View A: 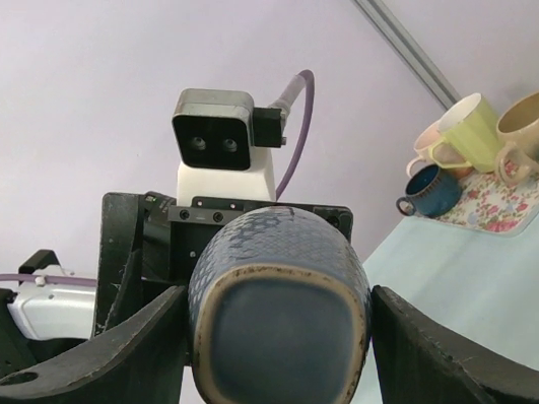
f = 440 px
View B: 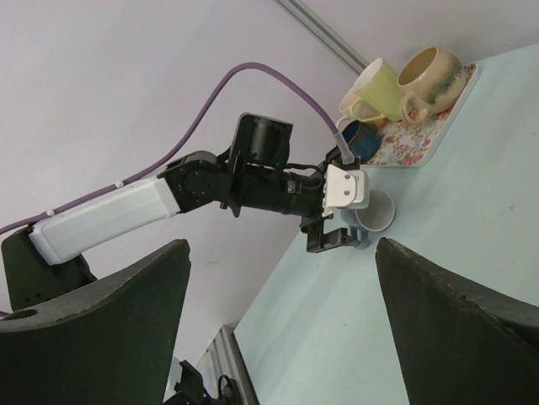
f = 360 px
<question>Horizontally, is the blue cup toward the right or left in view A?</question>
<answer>right</answer>
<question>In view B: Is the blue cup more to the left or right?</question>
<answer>right</answer>
